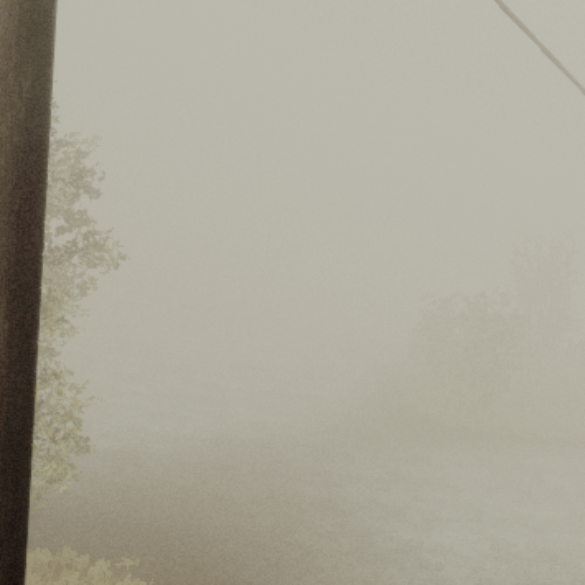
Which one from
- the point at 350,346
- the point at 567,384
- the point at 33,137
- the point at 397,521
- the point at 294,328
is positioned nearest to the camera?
the point at 33,137

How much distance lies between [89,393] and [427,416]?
16054 millimetres

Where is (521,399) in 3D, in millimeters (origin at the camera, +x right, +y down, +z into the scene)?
(13730, 6476, 29326)

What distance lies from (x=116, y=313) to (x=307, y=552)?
3356 centimetres

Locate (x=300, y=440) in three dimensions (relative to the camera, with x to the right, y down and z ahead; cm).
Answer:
(41, 618, 2139)

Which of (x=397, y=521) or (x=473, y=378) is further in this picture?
(x=473, y=378)

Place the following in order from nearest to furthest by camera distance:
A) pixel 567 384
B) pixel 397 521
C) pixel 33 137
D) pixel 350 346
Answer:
pixel 33 137 → pixel 397 521 → pixel 567 384 → pixel 350 346

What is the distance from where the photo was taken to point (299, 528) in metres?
14.8

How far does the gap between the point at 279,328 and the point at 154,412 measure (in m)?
25.1

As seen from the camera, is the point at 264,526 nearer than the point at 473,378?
Yes

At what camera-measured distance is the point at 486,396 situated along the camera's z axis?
86.5 ft

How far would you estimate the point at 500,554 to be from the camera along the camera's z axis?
14.4 m

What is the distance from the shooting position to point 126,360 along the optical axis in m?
30.3

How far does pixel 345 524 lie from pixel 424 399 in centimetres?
1401

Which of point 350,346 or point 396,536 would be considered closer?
point 396,536

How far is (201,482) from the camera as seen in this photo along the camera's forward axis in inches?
670

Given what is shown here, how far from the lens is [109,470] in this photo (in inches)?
677

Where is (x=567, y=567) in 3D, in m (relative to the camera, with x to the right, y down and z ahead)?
(8.24, 8.31, 13.99)

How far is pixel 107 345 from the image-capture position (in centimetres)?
3299

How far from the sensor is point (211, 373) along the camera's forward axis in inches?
1180

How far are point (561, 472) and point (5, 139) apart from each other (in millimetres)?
24525

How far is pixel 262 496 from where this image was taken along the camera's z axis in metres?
16.4
